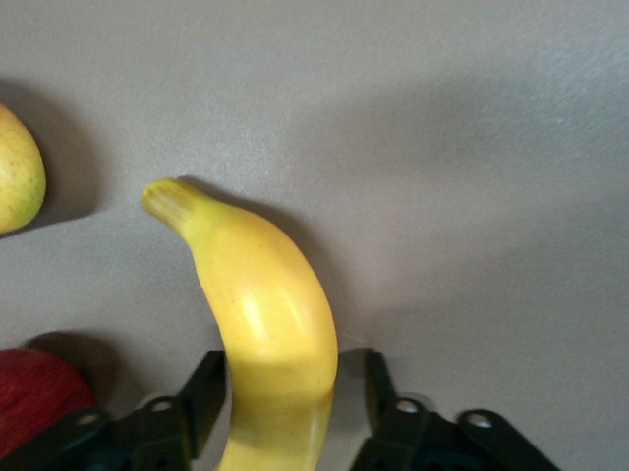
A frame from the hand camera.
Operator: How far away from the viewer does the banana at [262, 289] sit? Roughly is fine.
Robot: The z-distance from the camera to the banana at [262, 289] is 12 cm.
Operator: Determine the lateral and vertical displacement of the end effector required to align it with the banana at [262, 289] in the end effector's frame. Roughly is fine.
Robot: To face the banana at [262, 289] head-on, the hand should translate 1 cm left and 5 cm up.
